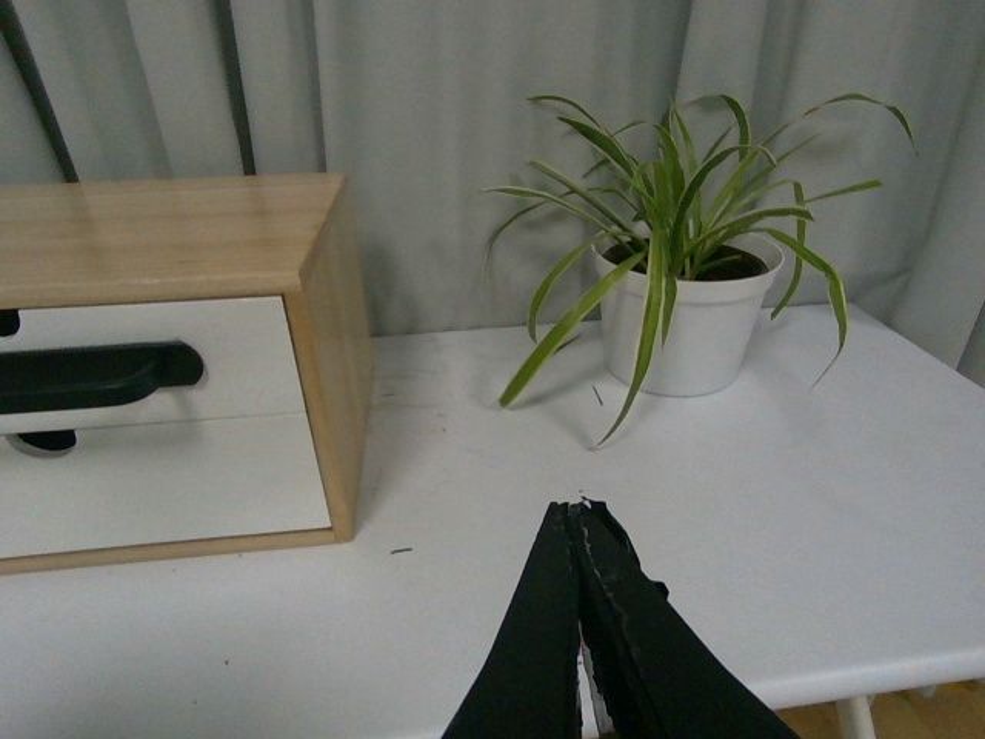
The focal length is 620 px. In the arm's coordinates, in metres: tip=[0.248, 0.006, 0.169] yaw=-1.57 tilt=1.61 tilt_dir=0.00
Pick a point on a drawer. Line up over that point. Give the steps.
Drawer: at (233, 337)
Where the gripper would land: below the picture
Error right in the picture ≈ -0.158 m
Error up in the picture ≈ 0.243 m
Picture right, in the arm's axes = (cos(yaw), sin(yaw)) = (cos(-1.57), sin(-1.57)) = (0.001, -1.000)
Picture up, in the arm's axes = (-sin(yaw), cos(yaw)) = (1.000, 0.001)
Move = error right × picture right + error up × picture up = -0.158 × (0.001, -1.000) + 0.243 × (1.000, 0.001) = (0.243, 0.158) m
Goal = tip + move = (0.248, 0.006) + (0.243, 0.158) = (0.491, 0.164) m
Distance to move = √(0.243² + 0.158²) = 0.290 m
Lined up already (within 0.02 m)? 0.290 ≥ 0.02, so no
